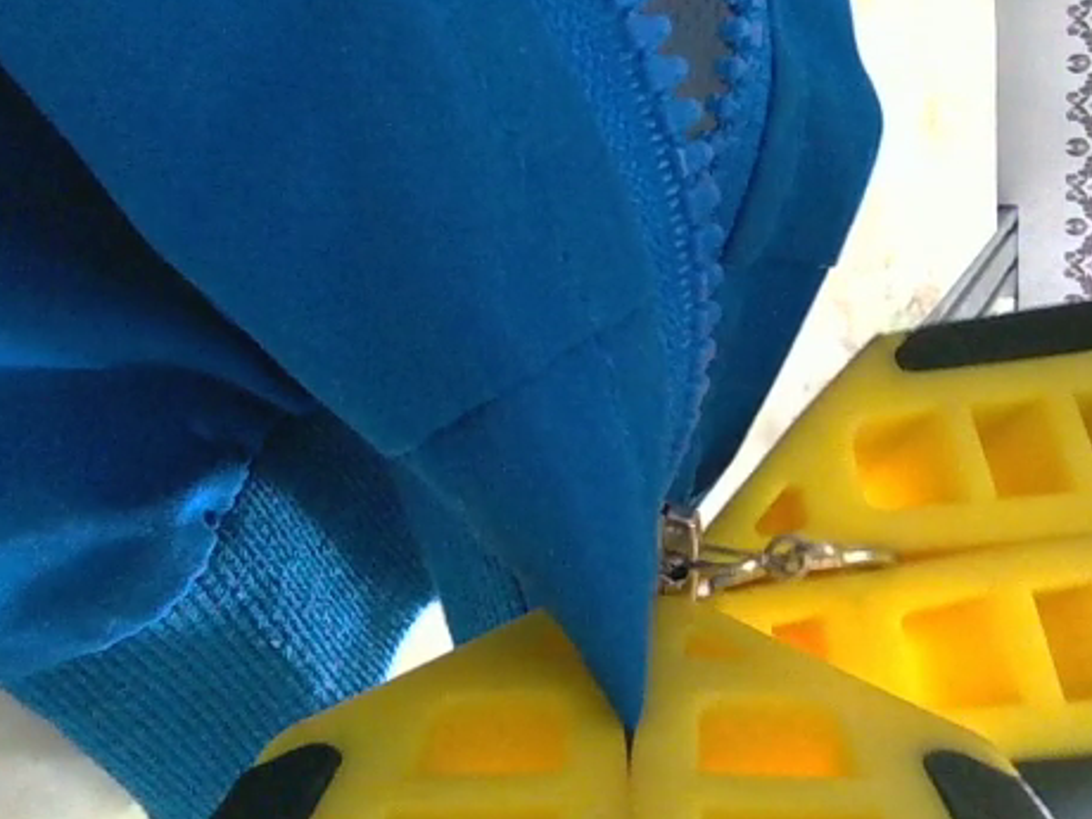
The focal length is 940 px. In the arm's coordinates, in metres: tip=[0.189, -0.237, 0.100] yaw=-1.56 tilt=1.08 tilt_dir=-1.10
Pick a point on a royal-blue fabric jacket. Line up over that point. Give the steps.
Royal-blue fabric jacket: at (238, 89)
Where the gripper would land: (247, 552)
Error right in the picture ≈ -0.033 m
Error up in the picture ≈ 0.051 m
Picture right, in the arm's axes = (cos(yaw), sin(yaw)) = (cos(-1.56), sin(-1.56)) = (0.011, -1.000)
Picture up, in the arm's axes = (-sin(yaw), cos(yaw)) = (1.000, 0.011)
Move = error right * picture right + error up * picture up = -0.033 * (0.011, -1.000) + 0.051 * (1.000, 0.011) = (0.051, 0.034) m
New position = tip + move = (0.189, -0.237) + (0.051, 0.034) = (0.240, -0.203) m
Length of the move = sqrt(0.051^2 + 0.034^2) = 0.061 m
Lined up to begin with (within 0.02 m)? 0.061 >= 0.02, so no
